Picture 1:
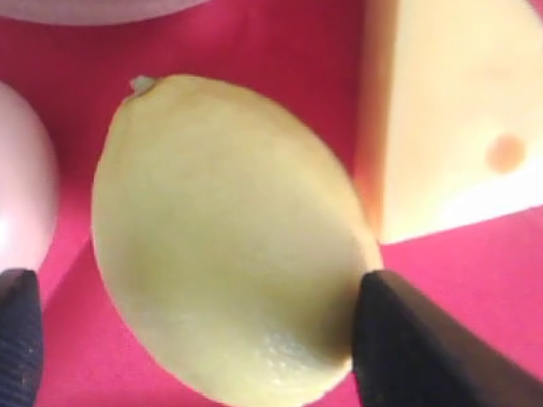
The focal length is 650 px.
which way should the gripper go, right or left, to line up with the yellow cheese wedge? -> Right
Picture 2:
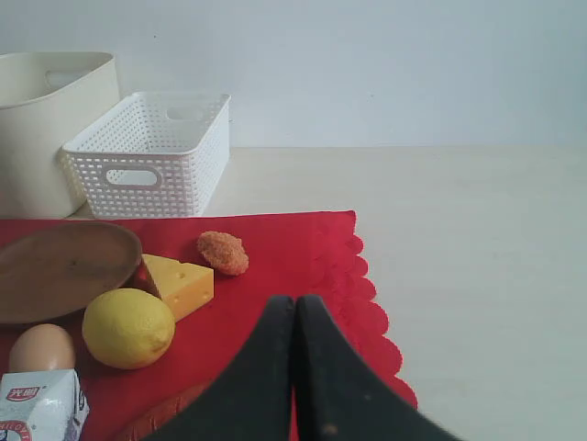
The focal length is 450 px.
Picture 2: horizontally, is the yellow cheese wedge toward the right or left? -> Left
